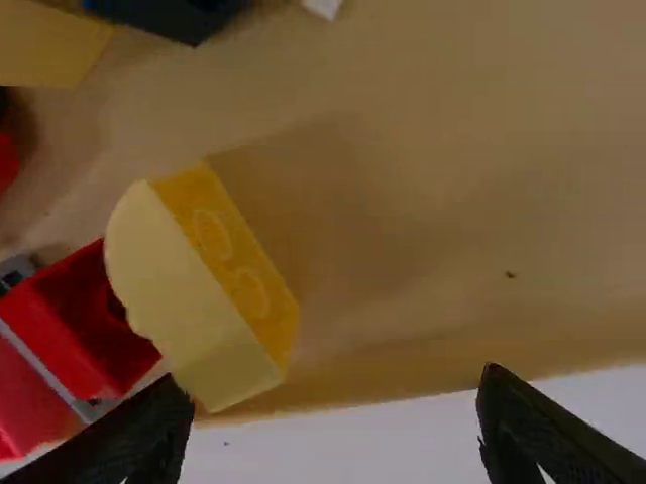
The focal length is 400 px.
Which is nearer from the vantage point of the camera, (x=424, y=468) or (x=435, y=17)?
(x=435, y=17)

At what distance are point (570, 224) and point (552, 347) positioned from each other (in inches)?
1.36

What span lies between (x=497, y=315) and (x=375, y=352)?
1.36 inches

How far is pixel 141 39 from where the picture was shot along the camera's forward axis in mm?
91

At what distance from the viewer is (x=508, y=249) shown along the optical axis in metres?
0.10

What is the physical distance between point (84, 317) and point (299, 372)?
0.06m

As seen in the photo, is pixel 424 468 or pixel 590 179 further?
pixel 424 468

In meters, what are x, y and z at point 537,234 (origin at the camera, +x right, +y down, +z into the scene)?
(0.051, -0.003, 0.097)

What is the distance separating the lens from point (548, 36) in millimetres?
83

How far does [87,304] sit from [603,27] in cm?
12.5

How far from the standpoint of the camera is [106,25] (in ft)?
0.27

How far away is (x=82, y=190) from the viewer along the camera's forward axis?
0.10 metres

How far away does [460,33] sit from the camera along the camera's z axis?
84mm

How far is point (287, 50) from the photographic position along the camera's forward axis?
3.49 inches

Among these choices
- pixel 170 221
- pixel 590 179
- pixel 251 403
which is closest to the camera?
pixel 170 221

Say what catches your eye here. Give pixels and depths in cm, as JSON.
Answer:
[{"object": "glossy red block", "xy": [97, 323], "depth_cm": 8.7}]

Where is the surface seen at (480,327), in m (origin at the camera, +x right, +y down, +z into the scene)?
(0.041, 0.022, 0.107)

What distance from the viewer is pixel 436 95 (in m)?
0.09
